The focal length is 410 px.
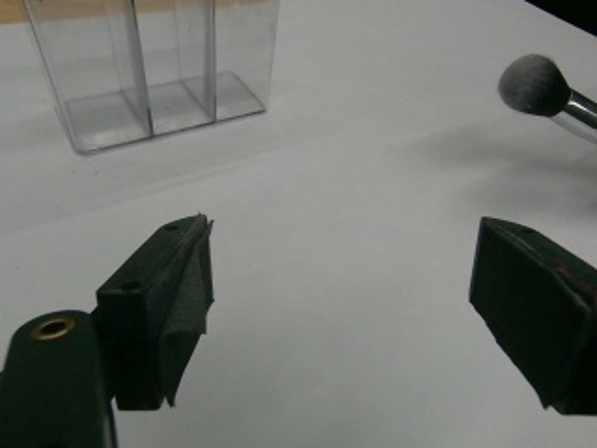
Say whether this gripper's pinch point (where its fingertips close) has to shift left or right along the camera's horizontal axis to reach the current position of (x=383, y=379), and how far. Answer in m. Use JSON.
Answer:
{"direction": "right", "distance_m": 0.024}

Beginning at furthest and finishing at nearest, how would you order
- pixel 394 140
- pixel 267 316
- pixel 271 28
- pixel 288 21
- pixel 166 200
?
pixel 288 21, pixel 394 140, pixel 271 28, pixel 166 200, pixel 267 316

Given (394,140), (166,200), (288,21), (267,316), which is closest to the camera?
(267,316)

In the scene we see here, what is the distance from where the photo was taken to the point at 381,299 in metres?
0.19

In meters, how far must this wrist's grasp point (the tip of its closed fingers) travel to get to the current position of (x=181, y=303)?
0.05

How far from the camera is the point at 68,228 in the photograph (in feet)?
0.63

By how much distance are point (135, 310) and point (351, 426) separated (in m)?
0.12

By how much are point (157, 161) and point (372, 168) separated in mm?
132

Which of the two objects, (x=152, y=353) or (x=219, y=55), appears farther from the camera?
(x=219, y=55)

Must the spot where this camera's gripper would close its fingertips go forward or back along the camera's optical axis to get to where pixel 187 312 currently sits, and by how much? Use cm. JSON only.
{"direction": "back", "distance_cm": 2.9}

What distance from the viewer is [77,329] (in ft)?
0.21

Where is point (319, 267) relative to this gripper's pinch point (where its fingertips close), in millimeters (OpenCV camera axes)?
(-1, 15, 88)

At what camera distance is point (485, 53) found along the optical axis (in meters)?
0.42

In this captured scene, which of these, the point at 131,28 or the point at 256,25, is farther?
the point at 256,25

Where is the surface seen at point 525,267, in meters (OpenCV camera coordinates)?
(0.046, 0.009, 0.081)

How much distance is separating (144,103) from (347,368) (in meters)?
0.18

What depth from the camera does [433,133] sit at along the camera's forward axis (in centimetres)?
30.1

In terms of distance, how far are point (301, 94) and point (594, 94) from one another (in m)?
0.30

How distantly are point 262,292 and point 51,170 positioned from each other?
135 mm

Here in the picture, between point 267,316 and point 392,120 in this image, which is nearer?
point 267,316

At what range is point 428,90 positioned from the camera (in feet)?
1.13

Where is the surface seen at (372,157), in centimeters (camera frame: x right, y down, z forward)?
(4.9, -4.4, 26.9)

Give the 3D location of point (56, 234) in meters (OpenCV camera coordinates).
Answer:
(-0.114, 0.005, 0.190)

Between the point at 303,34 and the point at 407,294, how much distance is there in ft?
0.94

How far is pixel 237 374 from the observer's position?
0.16 meters

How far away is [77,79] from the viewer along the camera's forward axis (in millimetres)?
201

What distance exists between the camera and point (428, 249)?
22.0 centimetres
